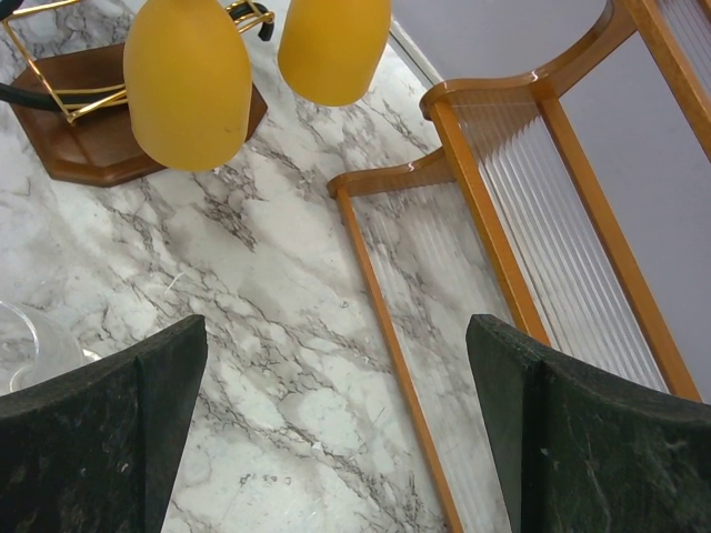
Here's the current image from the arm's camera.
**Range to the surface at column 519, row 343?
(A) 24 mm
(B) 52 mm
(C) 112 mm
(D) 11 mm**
C

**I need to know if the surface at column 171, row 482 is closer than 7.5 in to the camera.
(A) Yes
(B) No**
A

